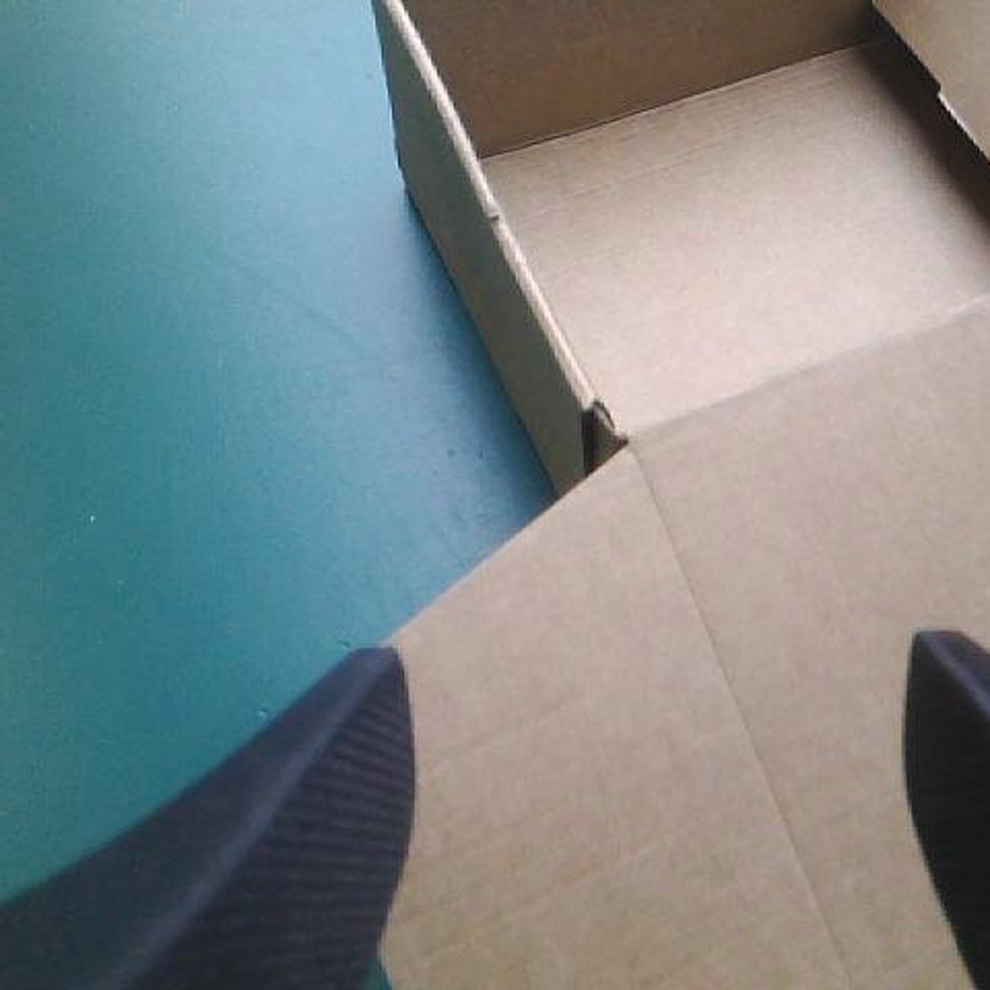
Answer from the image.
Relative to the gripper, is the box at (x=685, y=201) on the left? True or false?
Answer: false
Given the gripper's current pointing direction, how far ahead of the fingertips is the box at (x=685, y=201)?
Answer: 325 mm
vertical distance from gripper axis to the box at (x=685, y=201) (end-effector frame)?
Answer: up by 17 mm
